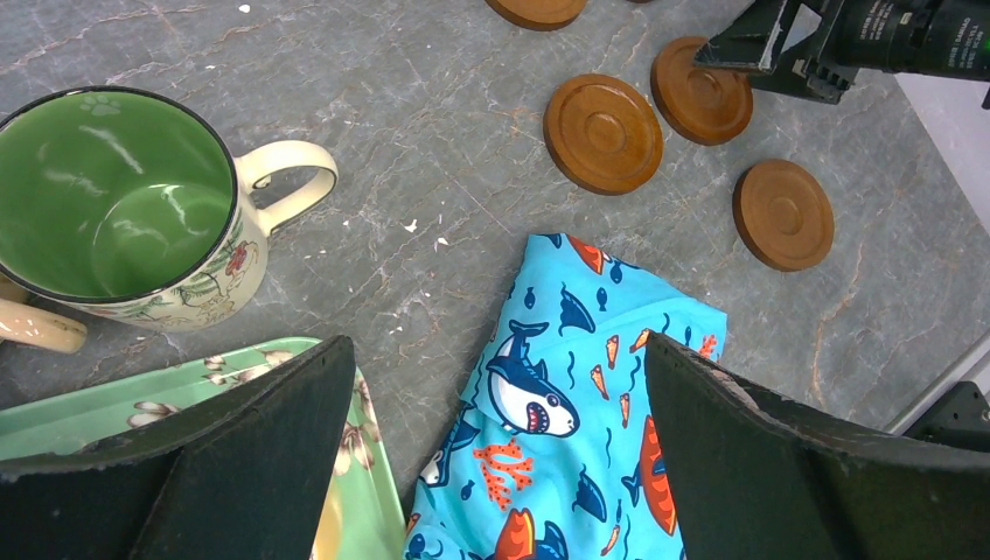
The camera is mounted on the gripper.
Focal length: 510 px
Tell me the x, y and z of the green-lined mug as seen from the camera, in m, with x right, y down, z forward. [-0.227, -0.032, 0.309]
